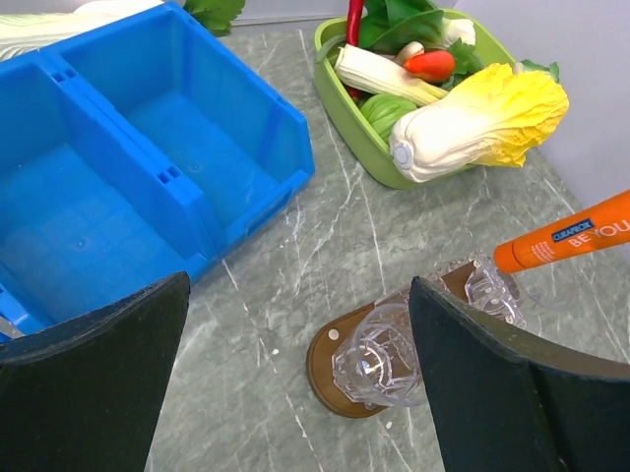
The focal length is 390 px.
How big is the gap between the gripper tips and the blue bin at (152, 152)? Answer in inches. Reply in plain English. approx 9.6 inches
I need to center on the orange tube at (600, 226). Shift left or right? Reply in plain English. Right, as far as I can tell.
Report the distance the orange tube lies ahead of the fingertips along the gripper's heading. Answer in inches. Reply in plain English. Around 4.0 inches to go.
